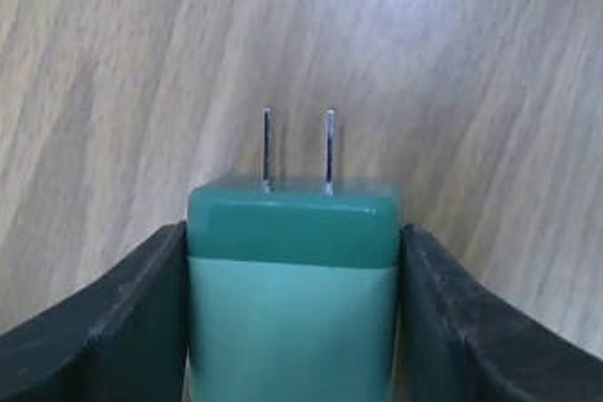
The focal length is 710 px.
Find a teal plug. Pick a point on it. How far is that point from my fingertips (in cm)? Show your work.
Where the fingertips would meet: pixel (297, 238), depth ≈ 14.9 cm
Teal plug: pixel (294, 255), depth ≈ 12.9 cm
Forward = object depth − fingertip depth = 12.9 − 14.9 = -2.0 cm
Right of the fingertips ≈ 0.0 cm
Down from the fingertips ≈ 0.1 cm
Distance = √(forward² + right² + down²) = √((-2.0)² + 0.0² + 0.1²) = 2.0 cm
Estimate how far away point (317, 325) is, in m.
0.130
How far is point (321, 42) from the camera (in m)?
0.153
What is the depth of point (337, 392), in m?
0.131
